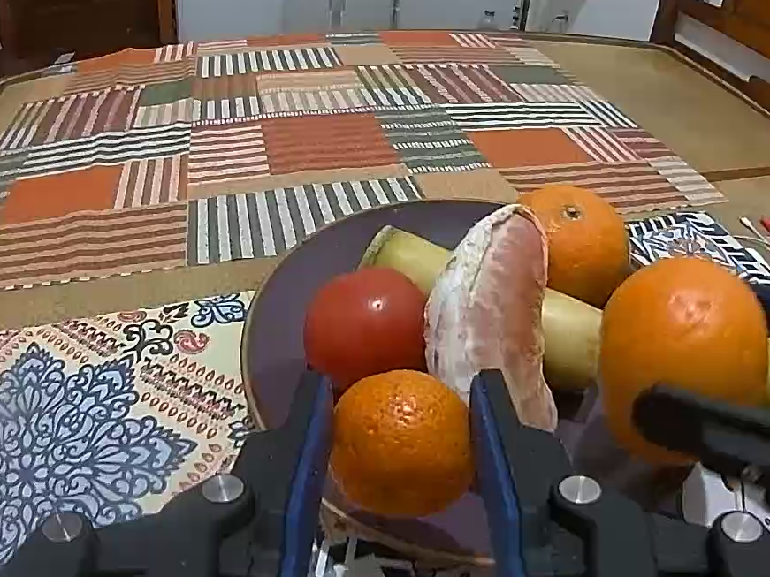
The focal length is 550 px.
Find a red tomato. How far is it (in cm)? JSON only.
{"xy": [366, 315], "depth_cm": 18.4}
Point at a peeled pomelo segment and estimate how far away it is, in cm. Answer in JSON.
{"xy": [489, 291], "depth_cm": 18.3}
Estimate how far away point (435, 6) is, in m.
2.046
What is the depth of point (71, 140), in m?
0.731
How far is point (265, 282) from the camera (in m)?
0.229
